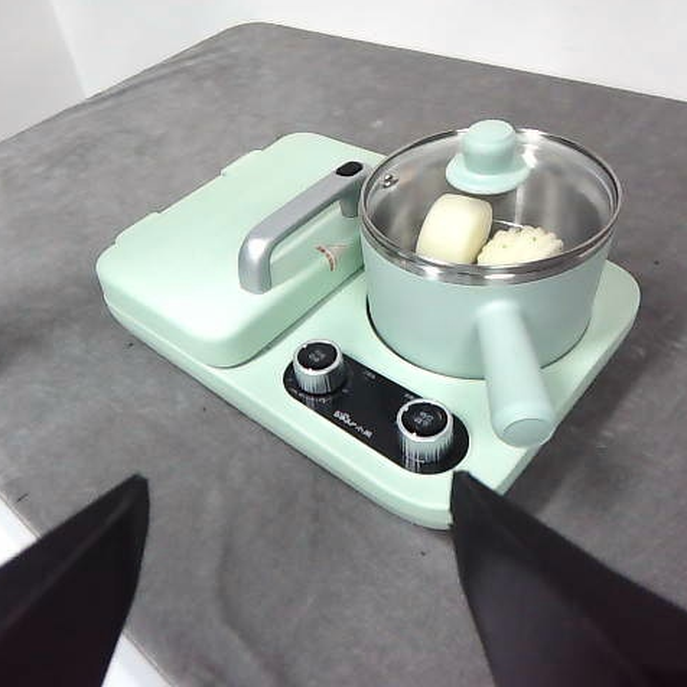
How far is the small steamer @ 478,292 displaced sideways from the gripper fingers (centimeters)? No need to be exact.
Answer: 10 centimeters to the right
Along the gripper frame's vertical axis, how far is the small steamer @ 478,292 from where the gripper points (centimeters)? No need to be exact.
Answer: 4 centimeters down
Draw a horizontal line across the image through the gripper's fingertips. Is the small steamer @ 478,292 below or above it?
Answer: Above
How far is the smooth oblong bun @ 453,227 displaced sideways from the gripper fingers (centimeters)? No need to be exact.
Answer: 10 centimeters to the right
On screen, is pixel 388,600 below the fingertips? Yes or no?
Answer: Yes
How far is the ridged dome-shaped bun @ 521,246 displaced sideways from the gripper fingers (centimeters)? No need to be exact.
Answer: 14 centimeters to the right
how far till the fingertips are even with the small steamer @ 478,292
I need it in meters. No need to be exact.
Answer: About 0.25 meters
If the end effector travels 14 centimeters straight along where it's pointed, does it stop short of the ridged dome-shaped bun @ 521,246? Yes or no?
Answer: Yes
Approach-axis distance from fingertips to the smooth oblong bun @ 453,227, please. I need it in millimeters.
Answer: About 322 millimeters
